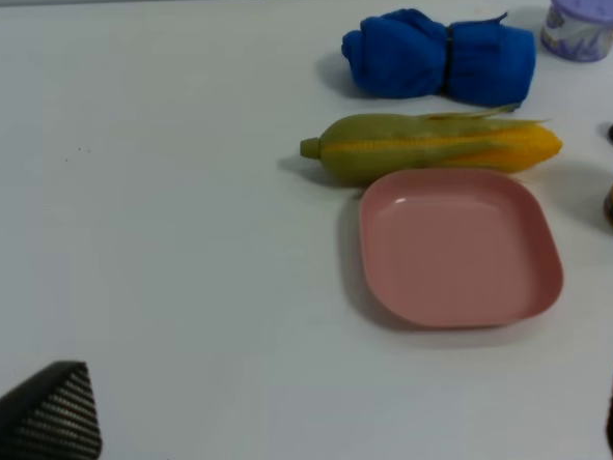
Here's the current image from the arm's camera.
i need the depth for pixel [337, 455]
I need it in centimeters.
35.7 centimeters.
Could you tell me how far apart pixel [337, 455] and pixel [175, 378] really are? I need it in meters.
0.108 meters.
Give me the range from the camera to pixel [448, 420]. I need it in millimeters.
371 millimeters.
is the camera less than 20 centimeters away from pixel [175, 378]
No.
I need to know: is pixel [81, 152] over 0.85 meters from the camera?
No.
